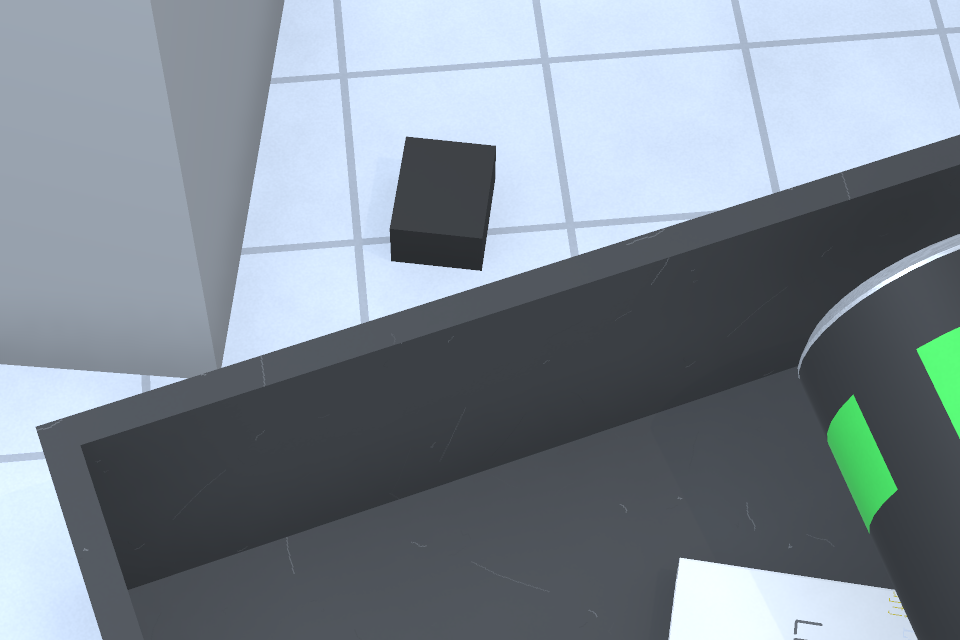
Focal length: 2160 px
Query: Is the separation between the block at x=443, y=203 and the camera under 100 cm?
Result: yes
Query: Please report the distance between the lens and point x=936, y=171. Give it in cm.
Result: 50.3
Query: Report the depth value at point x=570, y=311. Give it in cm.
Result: 49.2
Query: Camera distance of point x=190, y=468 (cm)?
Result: 48.7
